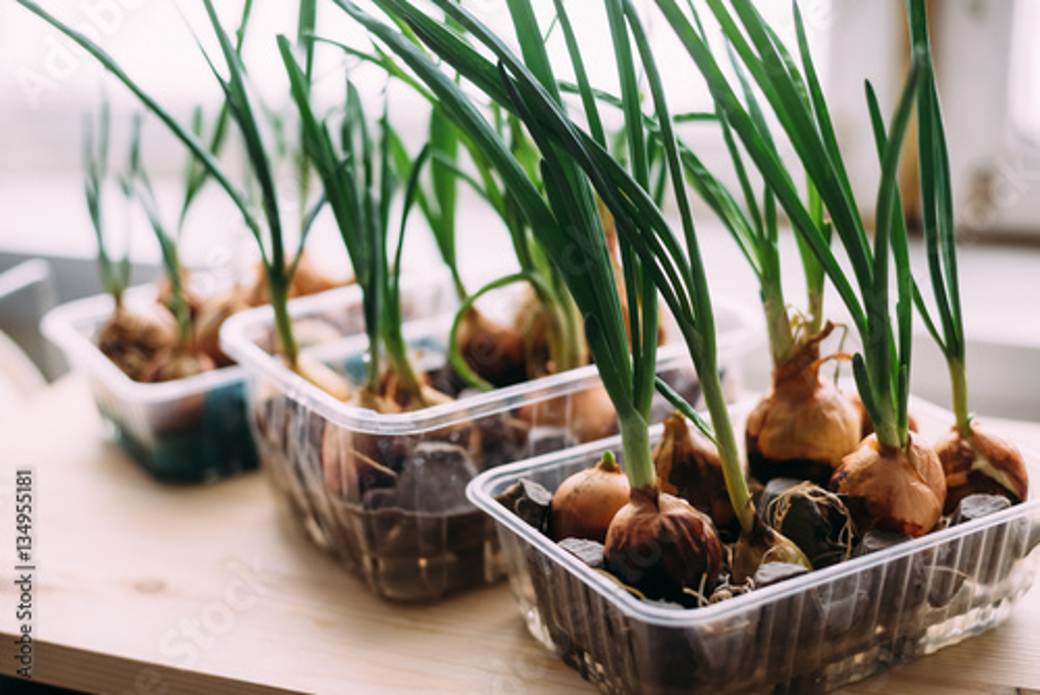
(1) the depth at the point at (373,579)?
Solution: 71.0 cm
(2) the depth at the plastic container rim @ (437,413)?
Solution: 69.1 cm
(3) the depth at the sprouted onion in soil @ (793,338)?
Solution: 66.8 cm
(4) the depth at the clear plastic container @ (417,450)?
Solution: 68.8 cm
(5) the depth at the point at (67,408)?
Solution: 92.2 cm
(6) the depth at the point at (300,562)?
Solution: 74.6 cm
